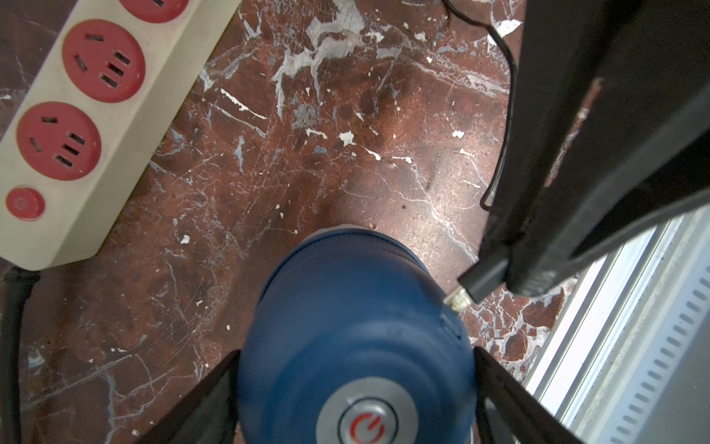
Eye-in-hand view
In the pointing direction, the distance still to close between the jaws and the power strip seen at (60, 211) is 0.057 metres.
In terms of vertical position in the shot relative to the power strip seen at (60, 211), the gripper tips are further down.
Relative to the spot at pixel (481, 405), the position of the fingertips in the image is higher.
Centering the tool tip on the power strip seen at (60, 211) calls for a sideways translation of 0.155 metres left.
